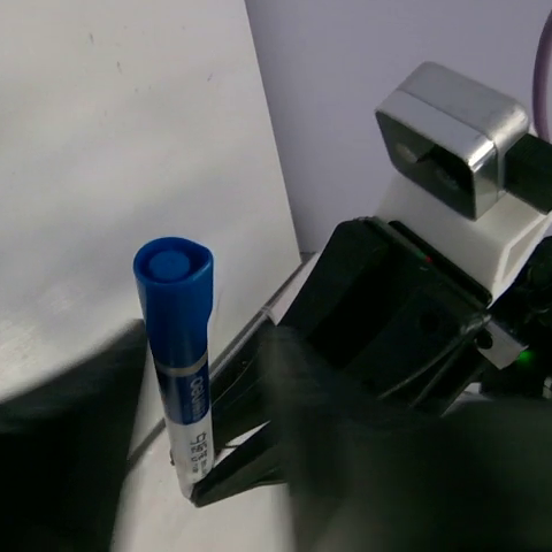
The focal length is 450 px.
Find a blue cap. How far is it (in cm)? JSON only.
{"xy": [173, 267], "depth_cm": 10.9}
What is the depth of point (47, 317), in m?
0.401
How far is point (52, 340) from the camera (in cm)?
40.7
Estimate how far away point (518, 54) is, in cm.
52.8
